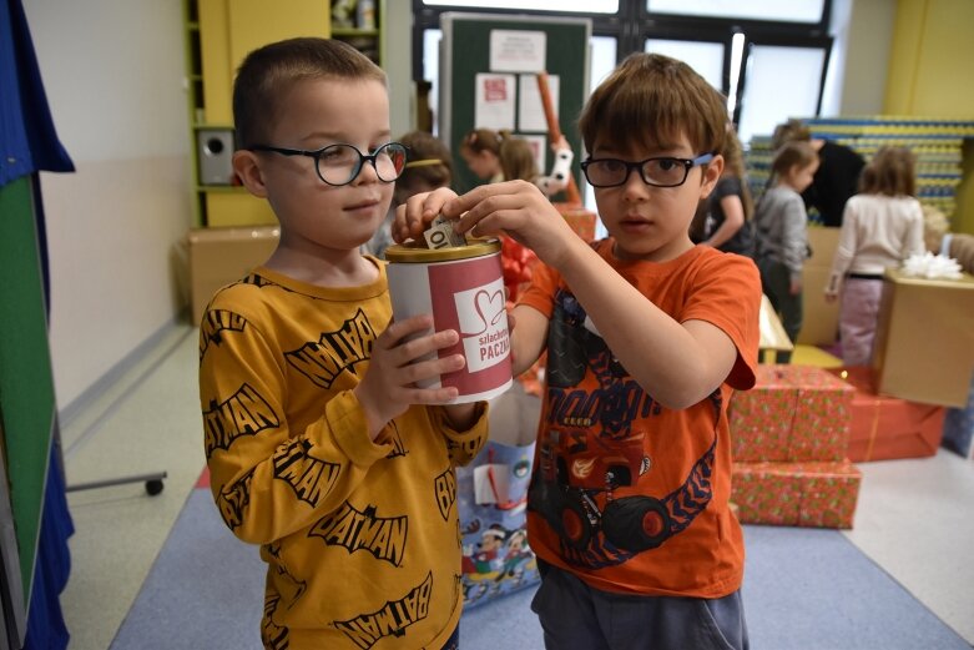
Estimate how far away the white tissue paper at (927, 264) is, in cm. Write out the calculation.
Edges: (903, 262), (961, 270)
Physical span ≈ 22.7 cm
Apparent span = √((961 - 903)² + (270 - 262)²) = 59 px
Focal length ≈ 700 px
Distance = focal length · physical span / apparent span = 700 · 22.7 / 59 = 269.3 cm
